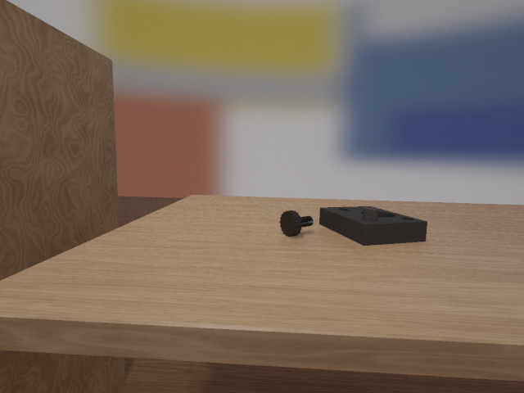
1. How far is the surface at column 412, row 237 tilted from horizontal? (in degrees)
90
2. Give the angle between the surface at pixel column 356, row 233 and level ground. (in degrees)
90
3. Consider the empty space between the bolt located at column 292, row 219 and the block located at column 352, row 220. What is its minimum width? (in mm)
41
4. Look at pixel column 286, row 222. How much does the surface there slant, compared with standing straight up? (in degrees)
0
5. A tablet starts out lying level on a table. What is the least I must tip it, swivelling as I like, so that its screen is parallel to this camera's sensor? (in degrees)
82
